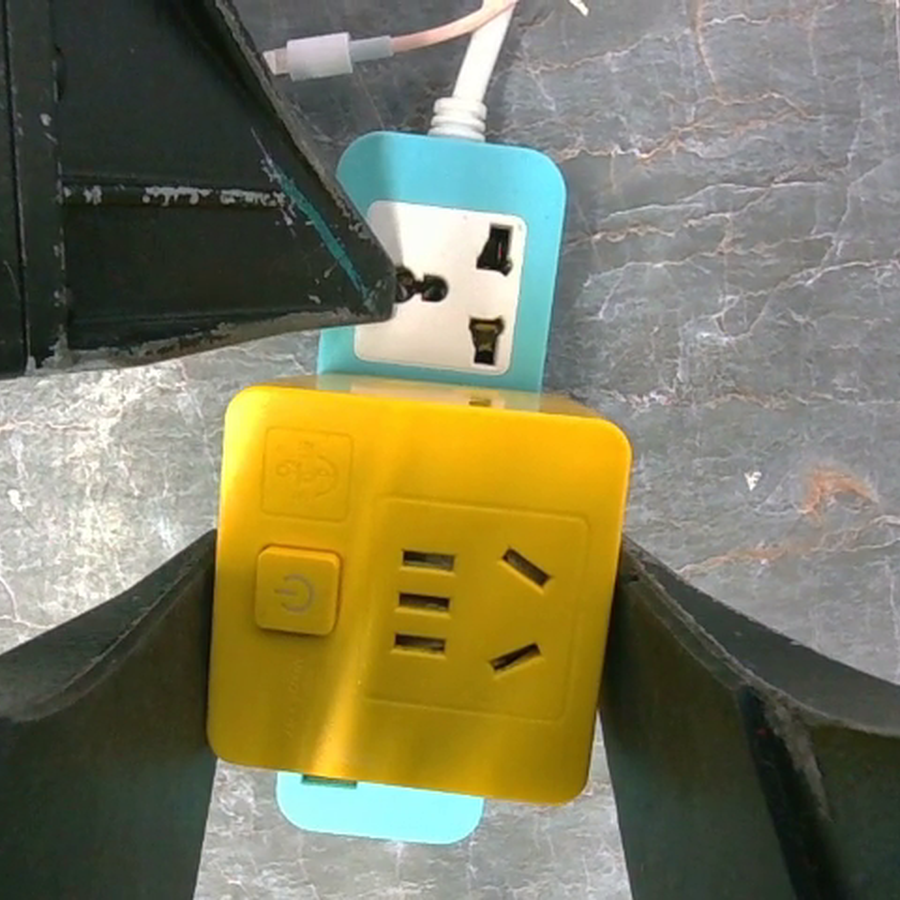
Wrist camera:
What's the remaining forward stroke to the teal power strip at (486, 182) in mm?
Answer:
69
With respect to the gripper, is the teal power strip at (486, 182) located on the left or on the right?
Answer:
right
